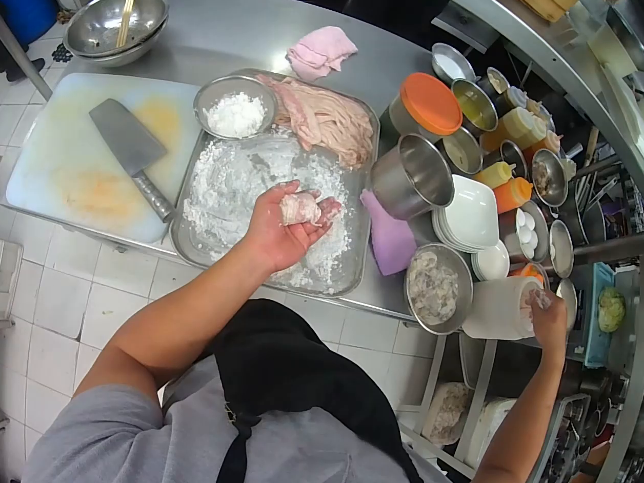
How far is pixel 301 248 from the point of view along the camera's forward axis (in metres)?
0.44

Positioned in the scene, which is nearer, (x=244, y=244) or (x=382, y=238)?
(x=244, y=244)

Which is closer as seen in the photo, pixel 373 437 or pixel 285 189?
pixel 373 437

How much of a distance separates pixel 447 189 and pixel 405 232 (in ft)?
0.43

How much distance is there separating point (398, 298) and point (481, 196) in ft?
0.97

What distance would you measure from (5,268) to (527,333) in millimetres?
2002

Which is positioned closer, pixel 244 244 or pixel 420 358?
pixel 244 244

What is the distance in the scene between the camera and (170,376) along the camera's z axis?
32.5 cm

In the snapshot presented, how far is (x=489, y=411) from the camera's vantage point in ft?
3.11

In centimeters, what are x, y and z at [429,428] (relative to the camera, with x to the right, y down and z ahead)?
(53.1, 81.6, 119.1)

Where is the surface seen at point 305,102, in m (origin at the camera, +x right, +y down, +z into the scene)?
(-0.023, -0.286, 0.609)

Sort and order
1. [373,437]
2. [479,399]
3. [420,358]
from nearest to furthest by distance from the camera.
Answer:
[373,437] < [479,399] < [420,358]

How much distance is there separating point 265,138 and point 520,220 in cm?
65.9

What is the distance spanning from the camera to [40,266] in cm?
108.3

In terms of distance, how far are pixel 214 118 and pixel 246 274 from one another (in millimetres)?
358

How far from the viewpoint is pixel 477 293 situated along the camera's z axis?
59.8cm

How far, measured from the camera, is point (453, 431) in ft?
4.38

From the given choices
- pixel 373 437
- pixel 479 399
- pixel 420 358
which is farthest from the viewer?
pixel 420 358

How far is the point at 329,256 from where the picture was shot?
592 millimetres

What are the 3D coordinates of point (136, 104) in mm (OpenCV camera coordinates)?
(-360, -291, 517)

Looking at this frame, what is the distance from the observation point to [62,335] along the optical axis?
106.5 centimetres

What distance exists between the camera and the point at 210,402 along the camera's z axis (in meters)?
0.24

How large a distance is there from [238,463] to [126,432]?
8.5 cm
